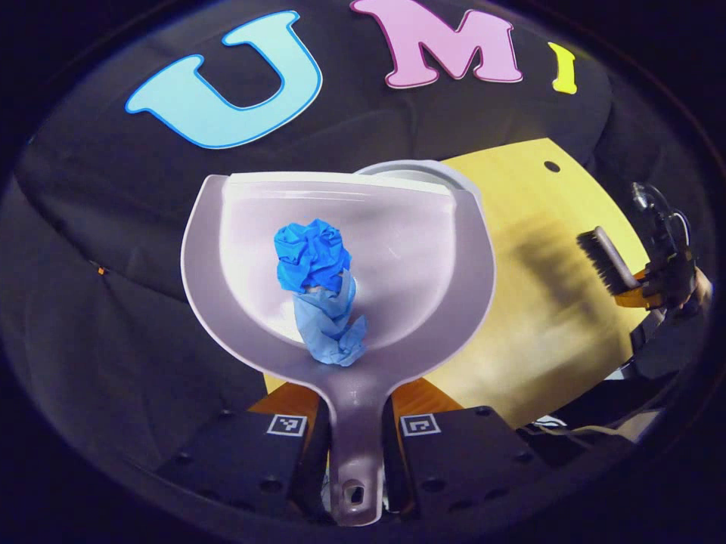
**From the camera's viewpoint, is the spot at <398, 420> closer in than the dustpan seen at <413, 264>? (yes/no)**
yes

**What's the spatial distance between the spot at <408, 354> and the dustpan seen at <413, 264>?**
~6.7 cm

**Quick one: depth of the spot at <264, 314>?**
~14.2 cm

